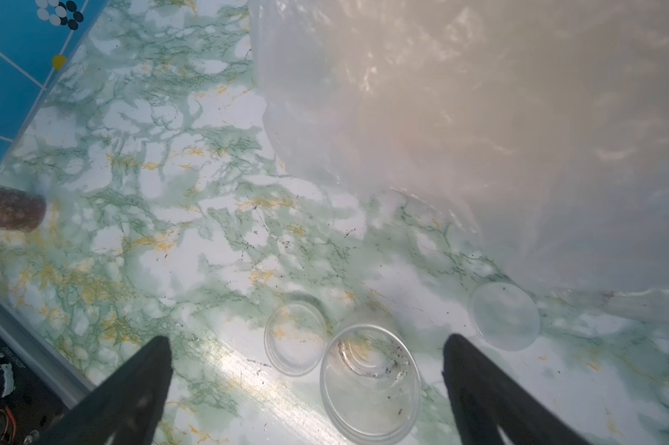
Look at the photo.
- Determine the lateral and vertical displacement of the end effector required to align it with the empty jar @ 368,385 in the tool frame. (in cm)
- Right 6.6 cm / down 19.5 cm.
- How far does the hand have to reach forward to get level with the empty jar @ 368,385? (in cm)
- 10.6 cm.
